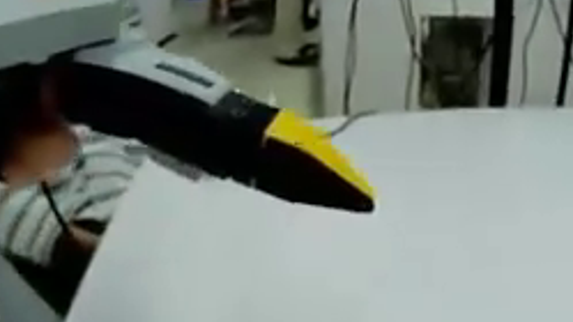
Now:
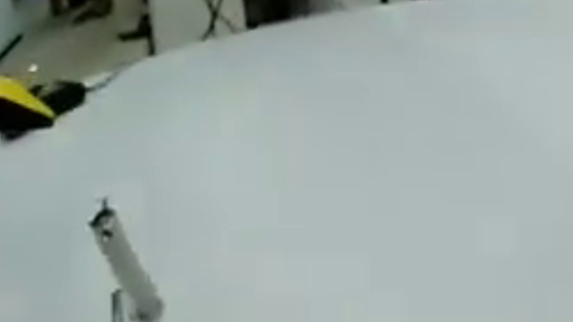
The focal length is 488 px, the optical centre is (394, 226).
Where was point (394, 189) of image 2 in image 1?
out of view
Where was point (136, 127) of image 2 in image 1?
[400, 206]
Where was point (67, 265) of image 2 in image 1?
out of view
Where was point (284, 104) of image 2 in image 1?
out of view
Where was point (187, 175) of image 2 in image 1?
[494, 298]
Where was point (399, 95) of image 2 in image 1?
out of view
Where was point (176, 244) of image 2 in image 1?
out of view
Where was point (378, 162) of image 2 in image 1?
out of view
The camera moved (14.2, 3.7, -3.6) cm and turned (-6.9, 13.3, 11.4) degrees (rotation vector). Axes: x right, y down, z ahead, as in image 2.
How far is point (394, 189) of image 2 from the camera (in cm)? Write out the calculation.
Same point in image 1: out of view, so can't triangulate
Depth ≈ 30.1 cm
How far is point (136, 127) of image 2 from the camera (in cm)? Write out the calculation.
Same point in image 1: (400, 206)
Lens distortion: too large to triangulate
Depth ≈ 37.9 cm
